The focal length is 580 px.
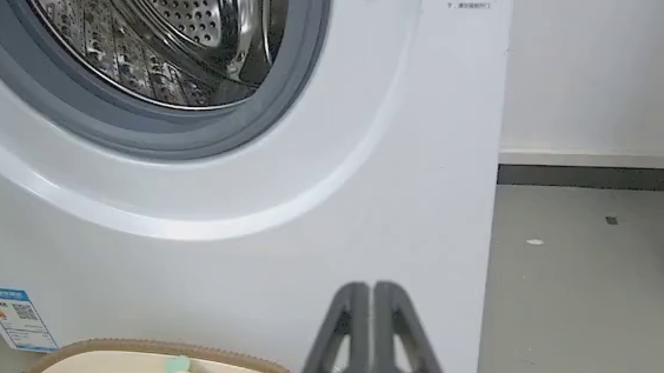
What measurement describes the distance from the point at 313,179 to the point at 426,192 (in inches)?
4.15

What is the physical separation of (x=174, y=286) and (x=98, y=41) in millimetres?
370

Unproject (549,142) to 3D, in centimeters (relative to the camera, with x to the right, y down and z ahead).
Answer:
(37.3, -7.5, 100.1)

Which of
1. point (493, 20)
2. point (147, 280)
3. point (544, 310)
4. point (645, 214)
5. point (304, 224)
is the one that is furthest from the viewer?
point (645, 214)

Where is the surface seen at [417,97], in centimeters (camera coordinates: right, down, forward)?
(6.6, -6.8, 45.6)

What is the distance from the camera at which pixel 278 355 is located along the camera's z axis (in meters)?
0.654

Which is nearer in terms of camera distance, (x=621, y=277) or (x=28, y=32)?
(x=28, y=32)

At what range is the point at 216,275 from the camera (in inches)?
23.87

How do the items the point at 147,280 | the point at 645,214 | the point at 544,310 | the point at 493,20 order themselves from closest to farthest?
the point at 493,20
the point at 147,280
the point at 544,310
the point at 645,214

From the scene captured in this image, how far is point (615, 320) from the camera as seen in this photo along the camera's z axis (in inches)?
29.35

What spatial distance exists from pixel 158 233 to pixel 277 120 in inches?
7.15

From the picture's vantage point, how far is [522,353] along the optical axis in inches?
27.98

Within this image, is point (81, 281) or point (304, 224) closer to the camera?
point (304, 224)

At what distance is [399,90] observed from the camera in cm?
46.3

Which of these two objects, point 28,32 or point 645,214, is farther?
point 645,214

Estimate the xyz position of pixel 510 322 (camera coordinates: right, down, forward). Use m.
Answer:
(0.241, 0.184, 0.760)

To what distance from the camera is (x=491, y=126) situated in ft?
1.492

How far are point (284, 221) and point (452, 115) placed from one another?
0.188 m

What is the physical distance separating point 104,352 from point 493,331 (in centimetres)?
47.9

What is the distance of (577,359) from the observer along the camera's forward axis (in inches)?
27.36

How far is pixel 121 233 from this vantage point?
23.71 inches

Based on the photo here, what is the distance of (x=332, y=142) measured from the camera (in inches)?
20.24

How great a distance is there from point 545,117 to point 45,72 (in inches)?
29.41
